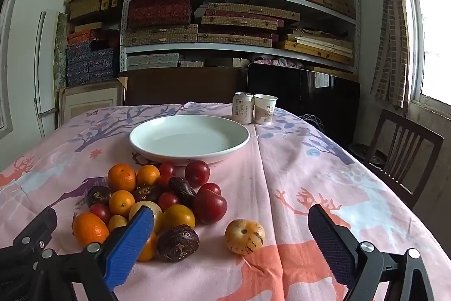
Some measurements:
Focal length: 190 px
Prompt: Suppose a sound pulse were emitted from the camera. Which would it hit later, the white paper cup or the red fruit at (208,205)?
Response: the white paper cup

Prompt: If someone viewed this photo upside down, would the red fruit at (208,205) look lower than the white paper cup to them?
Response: no

